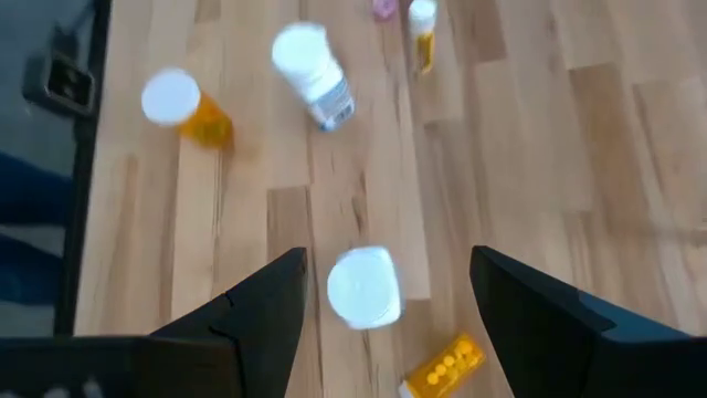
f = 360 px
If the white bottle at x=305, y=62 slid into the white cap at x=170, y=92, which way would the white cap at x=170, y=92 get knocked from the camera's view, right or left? Left
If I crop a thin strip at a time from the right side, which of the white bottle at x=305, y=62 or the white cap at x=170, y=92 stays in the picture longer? The white cap
